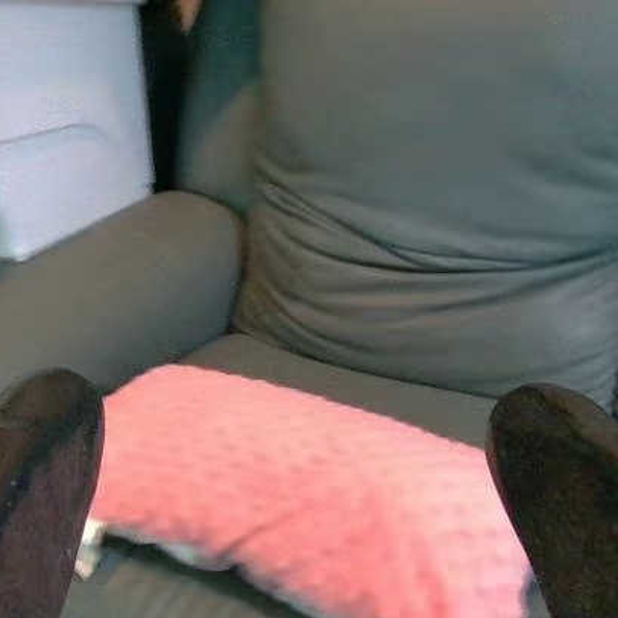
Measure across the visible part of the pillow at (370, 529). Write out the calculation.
Actual size ≈ 40.8 cm
Edges: (116, 393), (523, 611)
Size in the image = √((523 − 116)² + (611 − 393)²) = 462 px
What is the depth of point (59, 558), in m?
0.08
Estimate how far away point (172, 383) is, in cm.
63.7
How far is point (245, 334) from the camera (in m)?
0.91
